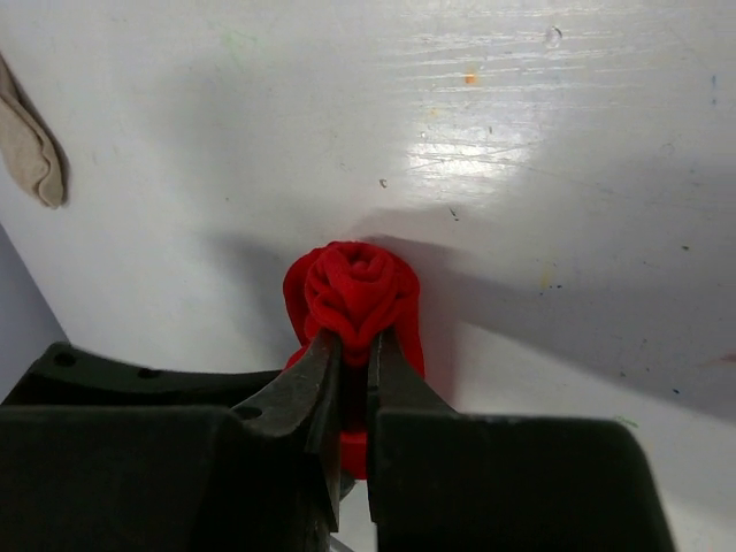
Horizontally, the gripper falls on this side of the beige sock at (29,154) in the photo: right
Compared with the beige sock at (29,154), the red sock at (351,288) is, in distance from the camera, closer.
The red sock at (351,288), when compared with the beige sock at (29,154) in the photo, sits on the right.
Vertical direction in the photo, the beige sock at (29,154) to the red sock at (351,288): down.
